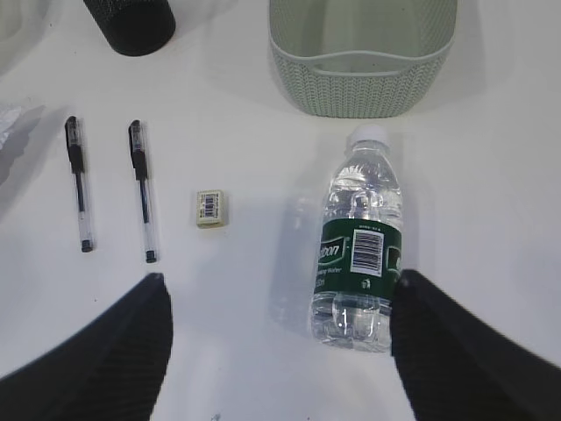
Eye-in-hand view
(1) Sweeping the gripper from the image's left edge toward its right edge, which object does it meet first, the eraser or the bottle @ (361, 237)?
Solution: the eraser
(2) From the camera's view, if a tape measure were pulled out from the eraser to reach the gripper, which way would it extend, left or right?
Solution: right
